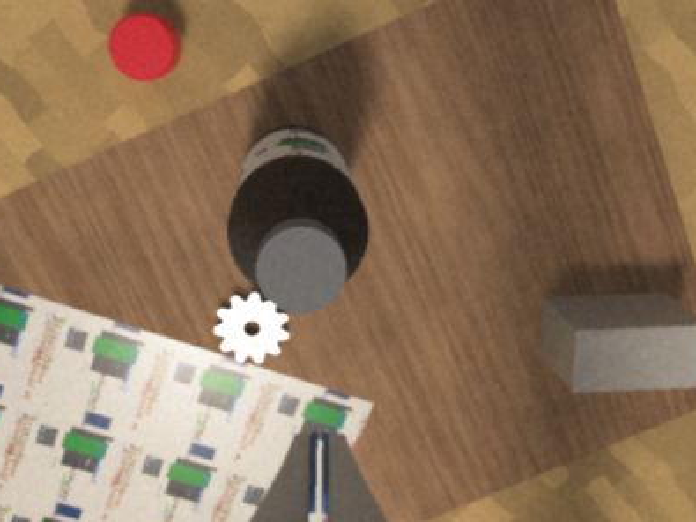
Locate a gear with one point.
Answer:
[245, 337]

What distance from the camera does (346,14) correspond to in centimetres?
42.7

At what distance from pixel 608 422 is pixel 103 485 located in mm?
305

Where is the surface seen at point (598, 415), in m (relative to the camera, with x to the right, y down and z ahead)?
(0.151, 0.093, 0.499)

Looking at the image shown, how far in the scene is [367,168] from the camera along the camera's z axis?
0.448 m

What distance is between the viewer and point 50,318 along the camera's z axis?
0.457m

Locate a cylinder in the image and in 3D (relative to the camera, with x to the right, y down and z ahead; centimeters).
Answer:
(145, 46), at (-9.6, -10.1, 39.4)

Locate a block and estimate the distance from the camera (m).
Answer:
[624, 343], 0.427 m

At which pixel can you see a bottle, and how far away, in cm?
(296,205), 29.6 cm

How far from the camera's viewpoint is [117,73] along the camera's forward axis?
0.425 meters

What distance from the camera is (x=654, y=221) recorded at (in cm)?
46.9

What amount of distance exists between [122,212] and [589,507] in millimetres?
334

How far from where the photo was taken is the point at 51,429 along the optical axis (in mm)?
474

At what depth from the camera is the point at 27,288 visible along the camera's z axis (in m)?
0.451

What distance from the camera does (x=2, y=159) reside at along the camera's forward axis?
0.433m

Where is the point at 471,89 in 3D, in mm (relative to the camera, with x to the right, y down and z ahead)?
(65, -91, 441)

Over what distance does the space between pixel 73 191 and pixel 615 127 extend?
293mm
